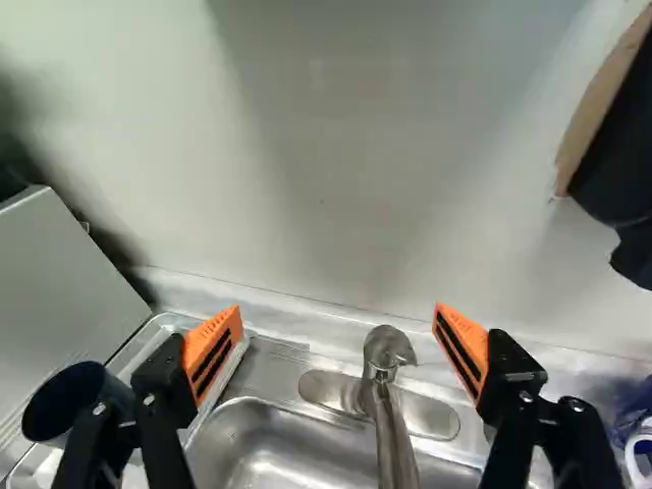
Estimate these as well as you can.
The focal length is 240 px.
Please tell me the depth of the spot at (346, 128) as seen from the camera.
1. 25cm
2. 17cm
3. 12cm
1.
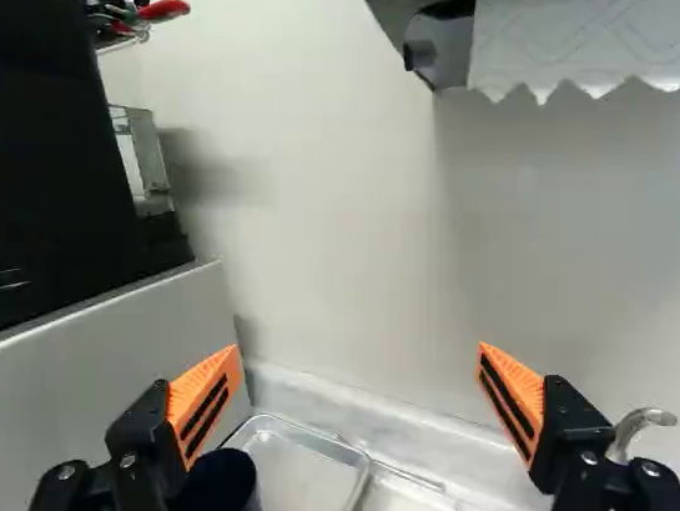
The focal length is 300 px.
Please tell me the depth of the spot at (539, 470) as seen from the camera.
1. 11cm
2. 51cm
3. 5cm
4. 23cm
1.
